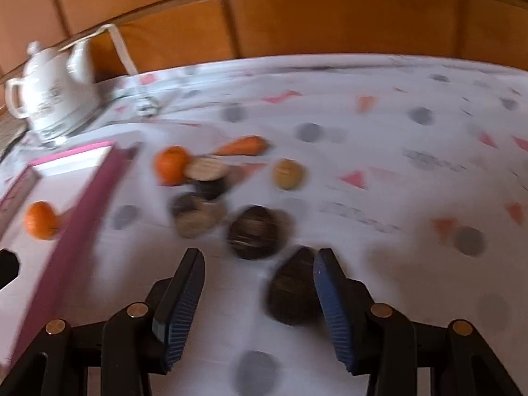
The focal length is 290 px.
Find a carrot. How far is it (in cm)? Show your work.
Location: (245, 145)
Edges: (223, 145), (268, 145)
Span in the image = 268 - 223 = 45 px
Physical span ≈ 4.9 cm
Depth = focal length · physical span / span in the image = 290 · 4.9 / 45 = 31.6 cm
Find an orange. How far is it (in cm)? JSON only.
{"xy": [40, 219], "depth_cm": 23.0}
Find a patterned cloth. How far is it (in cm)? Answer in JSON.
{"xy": [473, 192], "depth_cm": 21.5}
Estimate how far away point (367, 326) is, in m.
0.073
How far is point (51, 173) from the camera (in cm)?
35.0
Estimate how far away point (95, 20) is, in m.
0.455
